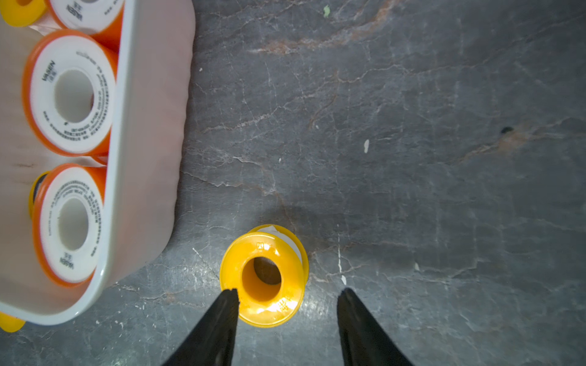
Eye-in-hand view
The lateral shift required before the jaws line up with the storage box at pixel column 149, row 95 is 8.2 cm left.
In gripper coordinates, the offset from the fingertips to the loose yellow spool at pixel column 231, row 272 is 3.8 cm left, 2.4 cm down and 3.4 cm forward.
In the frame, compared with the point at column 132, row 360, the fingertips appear higher.
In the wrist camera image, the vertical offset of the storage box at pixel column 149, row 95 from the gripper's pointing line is 7.7 cm up.
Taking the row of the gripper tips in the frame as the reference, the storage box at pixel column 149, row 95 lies above it.
